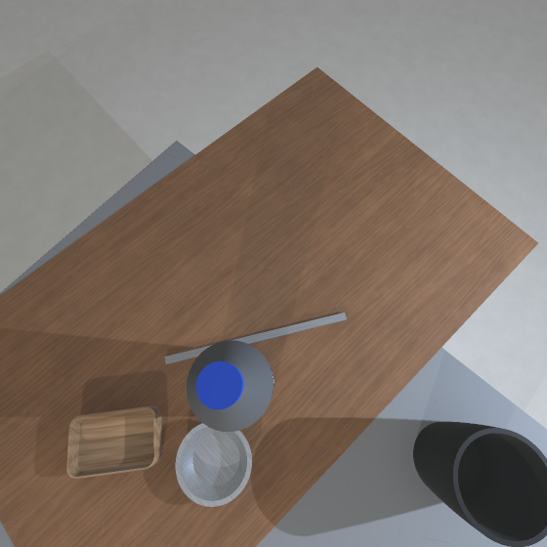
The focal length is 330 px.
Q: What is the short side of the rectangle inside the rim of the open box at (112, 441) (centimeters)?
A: 5.6
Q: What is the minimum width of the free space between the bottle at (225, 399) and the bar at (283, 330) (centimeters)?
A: 0.7
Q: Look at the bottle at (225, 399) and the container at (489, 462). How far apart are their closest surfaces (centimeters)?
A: 15.7
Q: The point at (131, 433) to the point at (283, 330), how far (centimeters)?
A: 20.0
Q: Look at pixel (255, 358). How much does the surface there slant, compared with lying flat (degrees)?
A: 58
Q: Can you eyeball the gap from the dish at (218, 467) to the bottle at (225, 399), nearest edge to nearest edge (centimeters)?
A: 0.7
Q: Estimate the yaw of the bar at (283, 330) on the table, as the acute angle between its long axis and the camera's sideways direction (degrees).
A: 14
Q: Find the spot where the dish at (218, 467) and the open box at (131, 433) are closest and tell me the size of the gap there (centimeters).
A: 2.1
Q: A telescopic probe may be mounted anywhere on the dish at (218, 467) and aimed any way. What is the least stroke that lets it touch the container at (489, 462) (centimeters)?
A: 16.9
